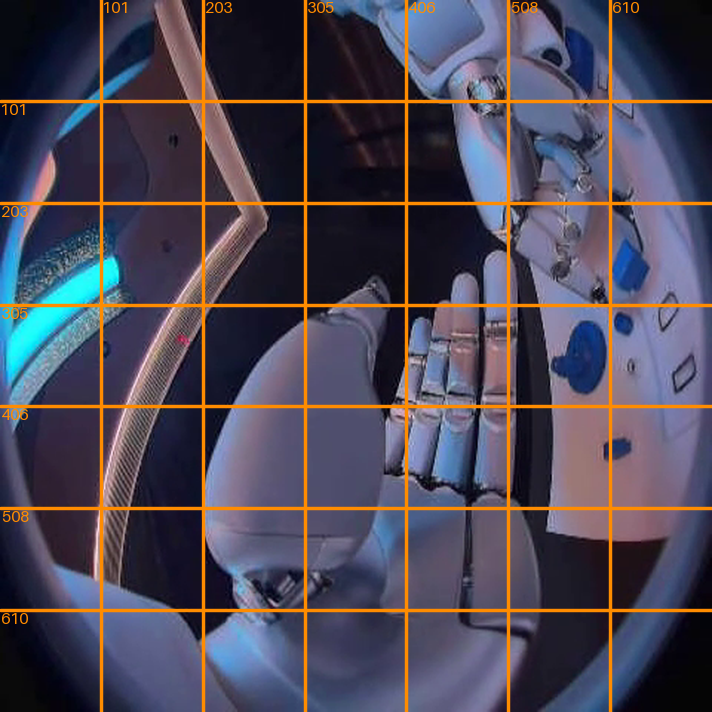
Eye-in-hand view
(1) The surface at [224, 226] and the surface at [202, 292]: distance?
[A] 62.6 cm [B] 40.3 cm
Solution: [B]
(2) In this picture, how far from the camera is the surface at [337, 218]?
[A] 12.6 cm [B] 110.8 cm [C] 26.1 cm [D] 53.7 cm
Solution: [B]
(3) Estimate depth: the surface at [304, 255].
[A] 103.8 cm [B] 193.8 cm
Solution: [A]
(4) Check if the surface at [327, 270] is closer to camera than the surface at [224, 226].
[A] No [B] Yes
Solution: [B]
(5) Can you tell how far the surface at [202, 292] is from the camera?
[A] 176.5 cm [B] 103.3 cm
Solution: [B]
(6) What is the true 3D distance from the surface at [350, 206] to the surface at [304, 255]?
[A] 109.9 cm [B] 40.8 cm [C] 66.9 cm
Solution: [B]
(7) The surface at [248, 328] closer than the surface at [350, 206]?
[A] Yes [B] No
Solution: [A]
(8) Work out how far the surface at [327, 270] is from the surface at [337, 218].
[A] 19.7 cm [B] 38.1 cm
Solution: [B]
